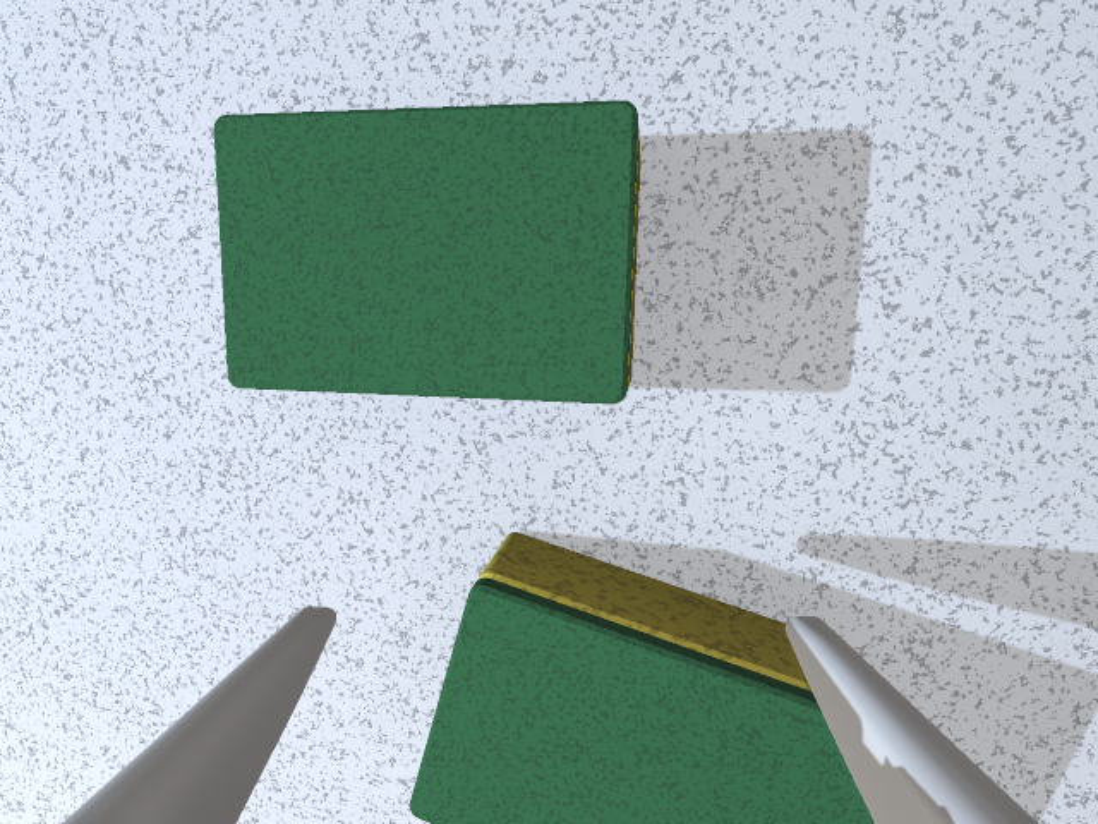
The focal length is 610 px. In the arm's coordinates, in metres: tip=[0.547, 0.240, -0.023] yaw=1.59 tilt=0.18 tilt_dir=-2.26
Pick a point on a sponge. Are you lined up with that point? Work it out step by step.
Sponge: at (623, 706)
Going straight down, the gripper lands at: (590, 518)
Error right in the image ≈ 0.011 m
Error up in the image ≈ -0.029 m
Image right, in the arm's axes = (cos(yaw), sin(yaw)) = (cos(1.59), sin(1.59)) = (-0.019, 1.000)
Image up, in the arm's axes = (-sin(yaw), cos(yaw)) = (-1.000, -0.019)
Move = error right × image right + error up × image up = 0.011 × (-0.019, 1.000) + (-0.029) × (-1.000, -0.019) = (0.029, 0.012) m
New position = tip + move = (0.547, 0.240) + (0.029, 0.012) = (0.576, 0.252) m
Length of the move = √(0.029² + 0.012²) = 0.031 m
Lined up (within 0.02 m)? 0.031 ≥ 0.02, so no
